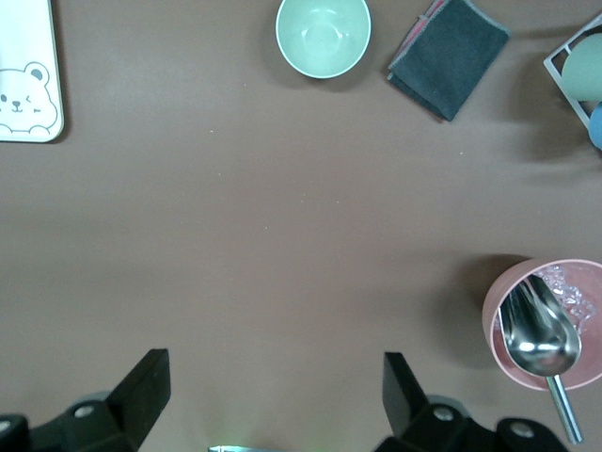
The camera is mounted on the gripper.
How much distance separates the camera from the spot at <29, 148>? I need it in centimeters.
It's roughly 55 centimeters from the lens.

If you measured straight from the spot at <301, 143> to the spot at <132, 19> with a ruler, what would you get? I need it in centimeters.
The distance is about 29 centimeters.

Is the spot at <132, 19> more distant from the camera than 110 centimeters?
Nope

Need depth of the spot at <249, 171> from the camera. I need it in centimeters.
Depth: 55 centimeters.

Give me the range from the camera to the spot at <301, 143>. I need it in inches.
Close to 21 inches.

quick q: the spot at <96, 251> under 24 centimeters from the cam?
Nope

